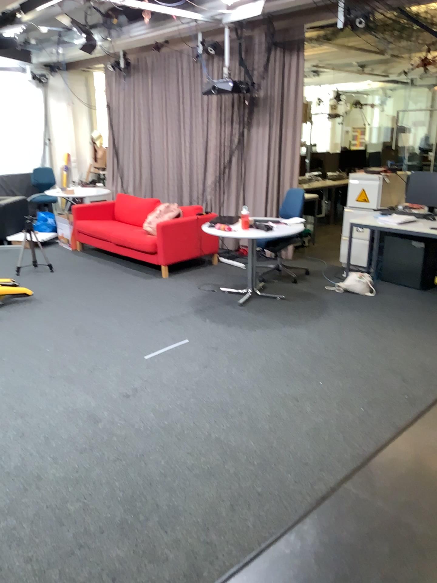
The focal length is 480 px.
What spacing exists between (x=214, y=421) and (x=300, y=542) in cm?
94

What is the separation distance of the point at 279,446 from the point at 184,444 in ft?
1.67

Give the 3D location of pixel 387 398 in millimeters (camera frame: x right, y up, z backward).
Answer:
(1057, -708, -3021)

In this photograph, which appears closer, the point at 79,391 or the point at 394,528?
the point at 394,528

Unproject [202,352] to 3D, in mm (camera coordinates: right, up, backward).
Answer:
(-114, -515, -3672)

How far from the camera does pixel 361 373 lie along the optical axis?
335 centimetres

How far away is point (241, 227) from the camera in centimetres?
461

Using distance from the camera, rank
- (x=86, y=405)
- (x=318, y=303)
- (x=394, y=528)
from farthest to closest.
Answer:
(x=318, y=303) → (x=86, y=405) → (x=394, y=528)

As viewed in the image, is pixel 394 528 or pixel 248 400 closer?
pixel 394 528

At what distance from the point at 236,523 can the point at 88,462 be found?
33.1 inches

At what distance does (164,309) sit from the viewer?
4562 mm

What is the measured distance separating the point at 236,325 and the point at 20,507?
2378 millimetres

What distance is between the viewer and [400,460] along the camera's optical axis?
2451 mm

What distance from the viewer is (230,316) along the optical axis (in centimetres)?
439

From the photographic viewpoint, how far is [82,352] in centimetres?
369

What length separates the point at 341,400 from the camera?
3.00m

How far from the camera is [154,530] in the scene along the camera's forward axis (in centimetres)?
202

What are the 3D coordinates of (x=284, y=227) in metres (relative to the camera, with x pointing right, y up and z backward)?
(0.65, 0.55, -4.67)

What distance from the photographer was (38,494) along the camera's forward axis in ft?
7.31

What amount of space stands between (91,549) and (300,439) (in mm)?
1198

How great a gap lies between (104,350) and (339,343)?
1.83 metres

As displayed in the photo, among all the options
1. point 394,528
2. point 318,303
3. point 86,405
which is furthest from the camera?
point 318,303
